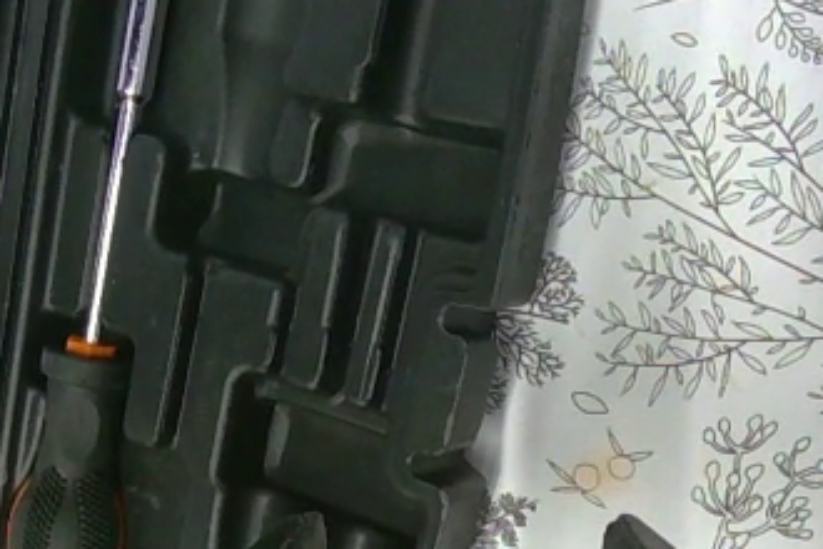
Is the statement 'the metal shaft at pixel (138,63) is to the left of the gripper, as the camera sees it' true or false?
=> true
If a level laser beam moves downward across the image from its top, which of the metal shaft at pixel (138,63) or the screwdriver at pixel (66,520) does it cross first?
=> the metal shaft
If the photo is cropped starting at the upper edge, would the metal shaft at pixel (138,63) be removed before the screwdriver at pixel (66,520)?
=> yes
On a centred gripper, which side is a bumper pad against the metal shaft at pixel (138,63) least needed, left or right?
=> right
